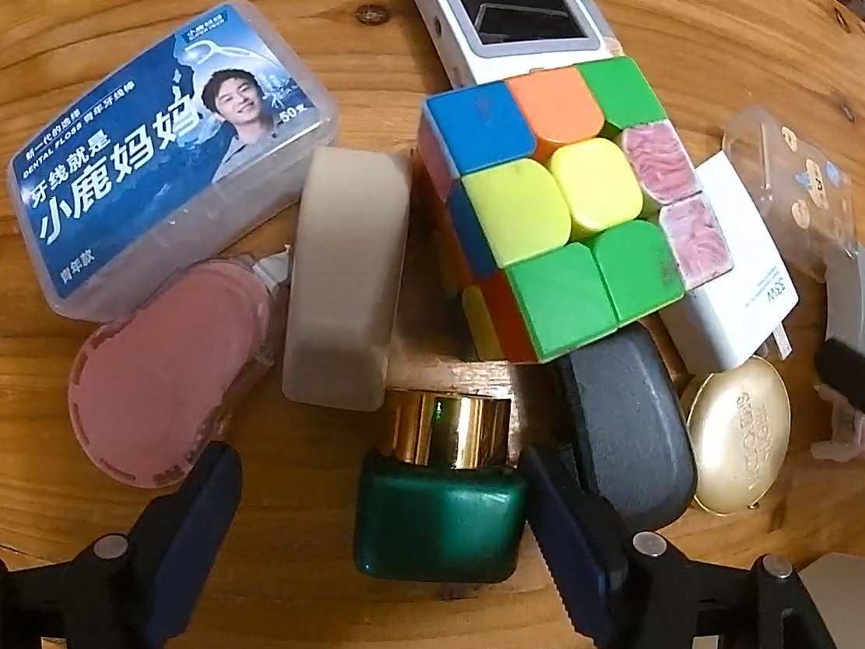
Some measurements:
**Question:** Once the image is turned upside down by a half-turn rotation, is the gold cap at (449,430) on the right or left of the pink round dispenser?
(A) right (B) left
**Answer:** (B)

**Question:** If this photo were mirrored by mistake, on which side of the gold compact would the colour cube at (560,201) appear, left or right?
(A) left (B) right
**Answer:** (B)

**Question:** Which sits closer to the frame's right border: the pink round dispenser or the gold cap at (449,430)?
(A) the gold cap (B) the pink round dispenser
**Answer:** (A)

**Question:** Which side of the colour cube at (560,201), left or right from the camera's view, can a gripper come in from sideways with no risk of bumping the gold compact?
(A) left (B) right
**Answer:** (A)

